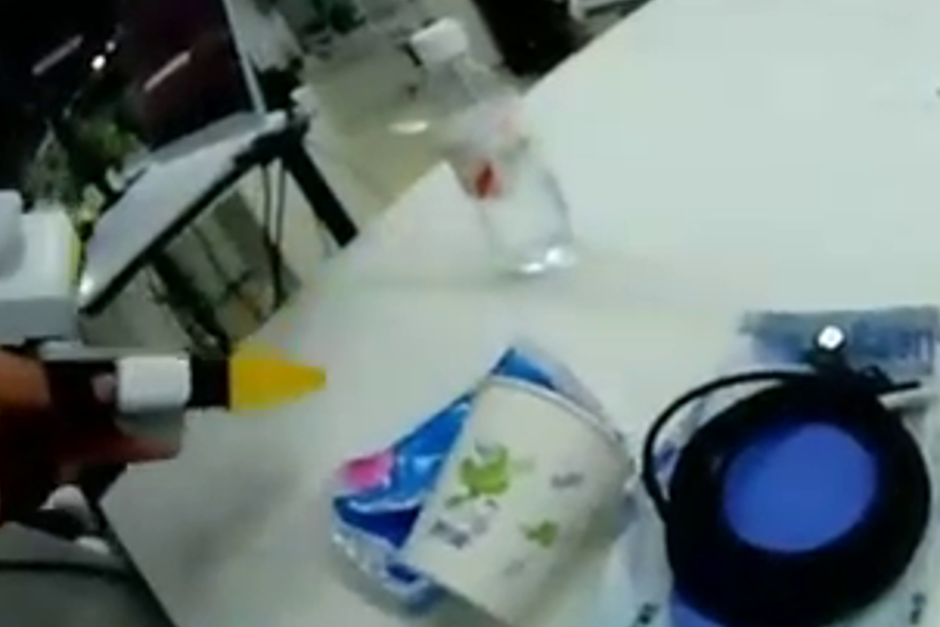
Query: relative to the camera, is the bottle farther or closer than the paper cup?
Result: Farther.
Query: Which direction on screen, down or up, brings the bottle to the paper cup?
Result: Down.
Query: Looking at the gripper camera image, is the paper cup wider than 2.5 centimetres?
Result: Yes.
